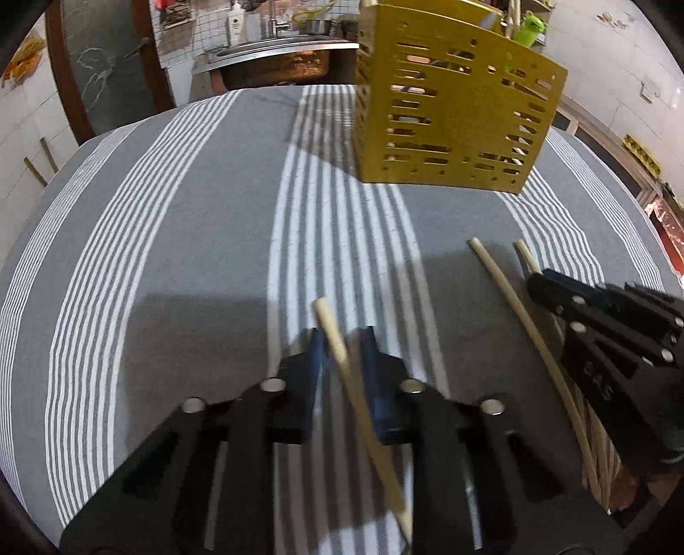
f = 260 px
distance from camera to the sink counter located at (278, 51) (millimeters) = 623
sensor-to-pale wooden chopstick located at (337, 341) distance (millimeters) = 118
farther from lens, pixel (530, 110) or pixel (141, 126) = pixel (141, 126)
camera-to-pixel (179, 153) distance (millimeters) = 209
